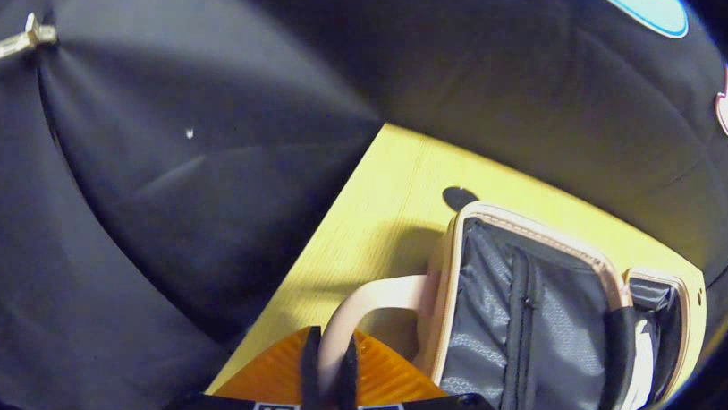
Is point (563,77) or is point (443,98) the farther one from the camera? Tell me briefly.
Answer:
Probably point (443,98).
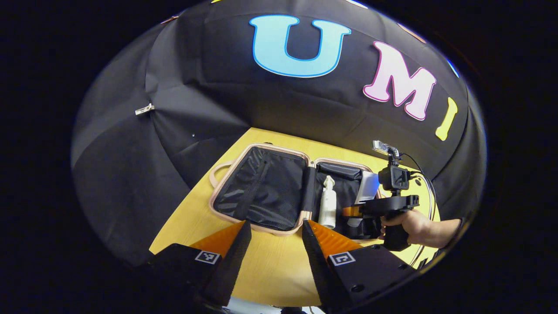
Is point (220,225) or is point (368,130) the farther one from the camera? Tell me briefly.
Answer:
Probably point (368,130).
